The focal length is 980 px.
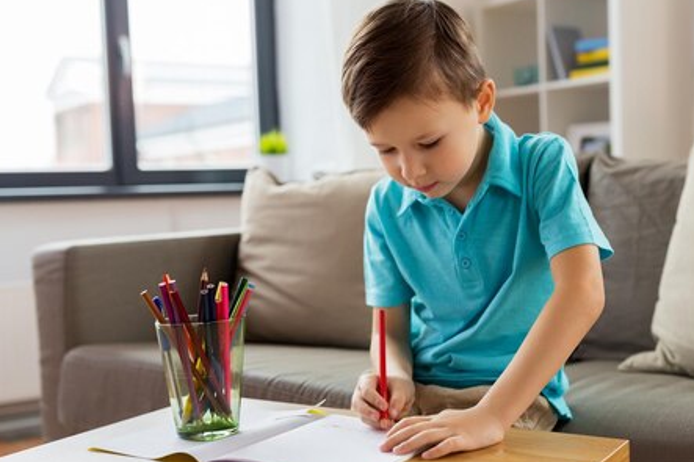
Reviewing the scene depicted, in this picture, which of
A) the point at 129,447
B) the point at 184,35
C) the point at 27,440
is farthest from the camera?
the point at 184,35

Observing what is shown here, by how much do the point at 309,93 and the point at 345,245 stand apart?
62.3 inches

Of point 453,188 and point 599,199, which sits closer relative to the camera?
point 453,188

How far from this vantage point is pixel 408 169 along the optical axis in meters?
1.15

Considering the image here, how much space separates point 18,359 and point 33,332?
89 millimetres

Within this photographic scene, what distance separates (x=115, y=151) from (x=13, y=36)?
496 mm

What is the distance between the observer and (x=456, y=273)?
1.32 metres

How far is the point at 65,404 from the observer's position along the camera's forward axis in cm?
214

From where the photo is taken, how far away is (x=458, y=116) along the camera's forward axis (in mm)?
1160

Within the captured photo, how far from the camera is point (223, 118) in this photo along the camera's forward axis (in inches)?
150

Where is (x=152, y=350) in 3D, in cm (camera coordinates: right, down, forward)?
(-41, 25, 207)

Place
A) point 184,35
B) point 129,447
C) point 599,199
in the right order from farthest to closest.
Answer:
point 184,35 → point 599,199 → point 129,447

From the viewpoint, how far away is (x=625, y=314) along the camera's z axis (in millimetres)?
1851

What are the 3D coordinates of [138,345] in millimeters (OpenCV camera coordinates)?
(-453, 249, 2164)

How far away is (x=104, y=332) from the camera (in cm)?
220

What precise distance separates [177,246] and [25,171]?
119 cm

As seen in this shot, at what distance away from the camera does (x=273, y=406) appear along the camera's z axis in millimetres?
1255

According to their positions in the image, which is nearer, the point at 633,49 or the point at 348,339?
the point at 348,339

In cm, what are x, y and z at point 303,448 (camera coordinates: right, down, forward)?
(-5, 22, 101)

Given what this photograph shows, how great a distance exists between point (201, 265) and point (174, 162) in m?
1.43

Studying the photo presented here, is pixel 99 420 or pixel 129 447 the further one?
pixel 99 420

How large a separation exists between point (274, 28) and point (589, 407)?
8.91ft

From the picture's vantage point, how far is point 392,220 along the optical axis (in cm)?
139
